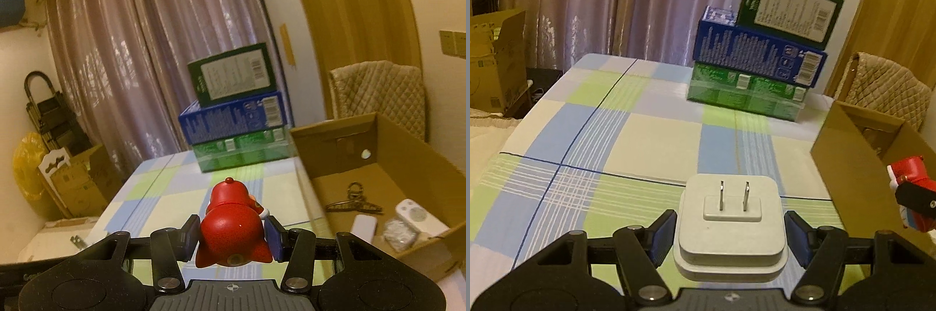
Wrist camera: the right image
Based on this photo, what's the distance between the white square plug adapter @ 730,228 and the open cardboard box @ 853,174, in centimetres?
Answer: It comes to 33.1 centimetres.
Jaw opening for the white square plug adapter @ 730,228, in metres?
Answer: Looks like 0.055 metres.
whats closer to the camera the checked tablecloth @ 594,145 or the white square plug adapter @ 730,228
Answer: That would be the white square plug adapter.
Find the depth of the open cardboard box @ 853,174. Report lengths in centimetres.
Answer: The open cardboard box @ 853,174 sits about 39.6 centimetres away.
